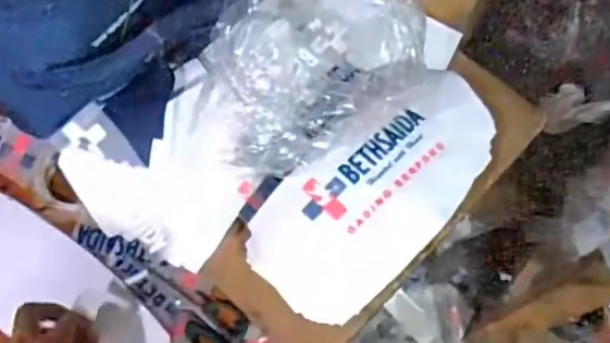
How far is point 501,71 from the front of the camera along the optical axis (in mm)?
1611

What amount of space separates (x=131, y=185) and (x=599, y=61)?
1333 mm

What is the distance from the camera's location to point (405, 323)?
132.1 centimetres

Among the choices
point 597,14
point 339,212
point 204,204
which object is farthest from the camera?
point 597,14

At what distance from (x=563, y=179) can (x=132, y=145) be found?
972 mm

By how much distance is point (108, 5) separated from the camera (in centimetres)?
66.9

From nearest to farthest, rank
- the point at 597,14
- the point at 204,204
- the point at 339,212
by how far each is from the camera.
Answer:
the point at 339,212
the point at 204,204
the point at 597,14

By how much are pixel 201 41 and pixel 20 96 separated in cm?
21.8

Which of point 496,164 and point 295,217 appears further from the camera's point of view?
point 496,164

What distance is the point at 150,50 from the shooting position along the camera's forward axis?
663mm

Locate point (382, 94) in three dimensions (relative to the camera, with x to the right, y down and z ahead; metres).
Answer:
(0.081, -0.080, 0.636)

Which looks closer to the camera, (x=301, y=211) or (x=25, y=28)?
(x=301, y=211)

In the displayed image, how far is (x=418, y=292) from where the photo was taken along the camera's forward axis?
4.361ft

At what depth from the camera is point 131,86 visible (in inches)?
25.80

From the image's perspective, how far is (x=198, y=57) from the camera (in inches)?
26.35

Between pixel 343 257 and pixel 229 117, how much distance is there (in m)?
0.20

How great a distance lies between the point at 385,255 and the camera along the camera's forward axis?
600mm

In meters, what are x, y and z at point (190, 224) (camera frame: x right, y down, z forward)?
(-0.118, 0.055, 0.635)

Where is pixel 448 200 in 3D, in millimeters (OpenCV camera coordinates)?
(144, 29, 608)

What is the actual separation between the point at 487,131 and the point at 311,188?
0.21 meters

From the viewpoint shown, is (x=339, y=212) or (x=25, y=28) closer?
(x=339, y=212)

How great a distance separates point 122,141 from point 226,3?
187 millimetres

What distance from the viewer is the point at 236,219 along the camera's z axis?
0.64 metres
